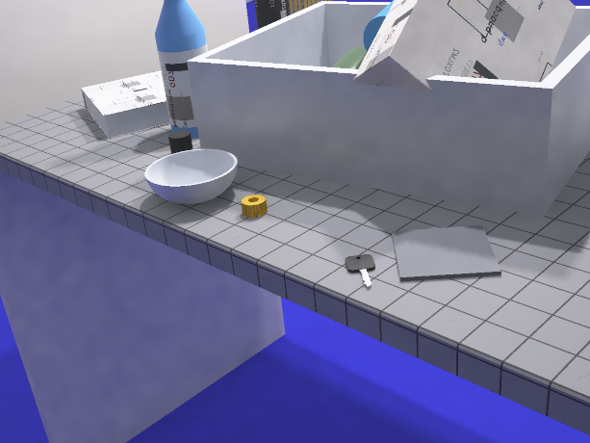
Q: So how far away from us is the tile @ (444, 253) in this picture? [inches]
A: 25.4
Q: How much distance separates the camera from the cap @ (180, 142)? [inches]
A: 35.7
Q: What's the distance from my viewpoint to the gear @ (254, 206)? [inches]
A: 29.2
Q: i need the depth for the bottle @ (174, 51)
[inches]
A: 36.2
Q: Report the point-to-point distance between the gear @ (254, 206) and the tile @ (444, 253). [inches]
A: 7.8
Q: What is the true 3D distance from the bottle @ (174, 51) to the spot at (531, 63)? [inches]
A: 16.4
